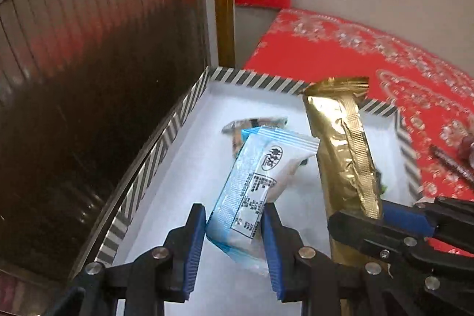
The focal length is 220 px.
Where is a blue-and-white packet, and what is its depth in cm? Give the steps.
Position in the image: (270, 155)
Opposite edges: (232, 258), (284, 129)
Apparent size = √((284 − 232)² + (258 − 129)²) = 139 px
True size ≈ 7.8 cm
Depth = focal length × true size ÷ apparent size = 220 × 7.8 ÷ 139 = 12.3 cm
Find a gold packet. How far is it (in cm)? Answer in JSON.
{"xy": [344, 156], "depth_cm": 11.3}
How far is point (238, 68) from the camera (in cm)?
79.4
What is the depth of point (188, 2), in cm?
47.0
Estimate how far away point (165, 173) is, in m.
0.188
